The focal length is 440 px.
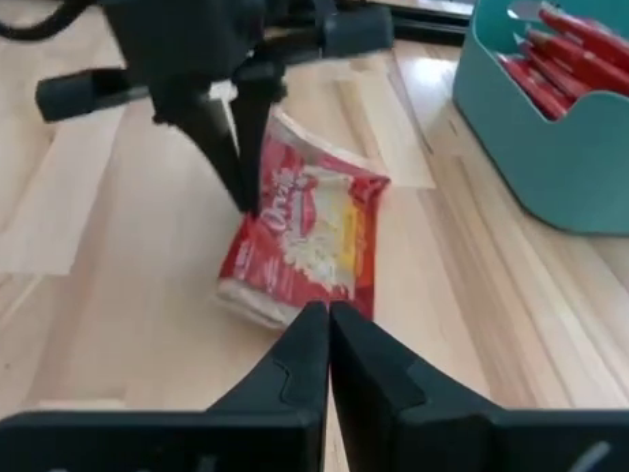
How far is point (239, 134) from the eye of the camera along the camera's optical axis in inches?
9.36

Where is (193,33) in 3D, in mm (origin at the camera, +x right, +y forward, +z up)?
(-48, 174, 80)

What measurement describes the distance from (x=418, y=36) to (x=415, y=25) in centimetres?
1.4

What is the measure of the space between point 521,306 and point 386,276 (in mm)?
96

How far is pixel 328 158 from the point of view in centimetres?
34.0

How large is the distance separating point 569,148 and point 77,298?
34.7cm

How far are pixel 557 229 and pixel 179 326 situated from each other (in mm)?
313

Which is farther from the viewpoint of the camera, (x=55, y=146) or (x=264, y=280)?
(x=55, y=146)

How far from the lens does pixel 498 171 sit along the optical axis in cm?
42.4

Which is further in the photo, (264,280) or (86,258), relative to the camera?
(86,258)

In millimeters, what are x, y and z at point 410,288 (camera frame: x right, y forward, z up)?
(64, 304, -36)

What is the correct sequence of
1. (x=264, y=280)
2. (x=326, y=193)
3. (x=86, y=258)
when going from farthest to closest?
(x=326, y=193) > (x=86, y=258) > (x=264, y=280)

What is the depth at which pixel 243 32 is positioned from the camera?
19.3 centimetres

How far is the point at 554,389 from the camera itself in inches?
10.67

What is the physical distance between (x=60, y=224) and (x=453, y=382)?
0.290 m

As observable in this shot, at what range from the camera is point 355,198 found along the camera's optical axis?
0.332 meters

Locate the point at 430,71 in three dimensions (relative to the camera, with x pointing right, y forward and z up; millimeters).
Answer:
(141, 552, 201)

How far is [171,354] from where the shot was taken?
0.778ft

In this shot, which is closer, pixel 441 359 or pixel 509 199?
pixel 441 359

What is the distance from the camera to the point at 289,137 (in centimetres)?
33.3

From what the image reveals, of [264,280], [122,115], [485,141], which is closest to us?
[264,280]

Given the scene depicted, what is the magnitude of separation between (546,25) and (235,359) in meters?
0.424

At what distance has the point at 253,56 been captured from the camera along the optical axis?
22.5 cm
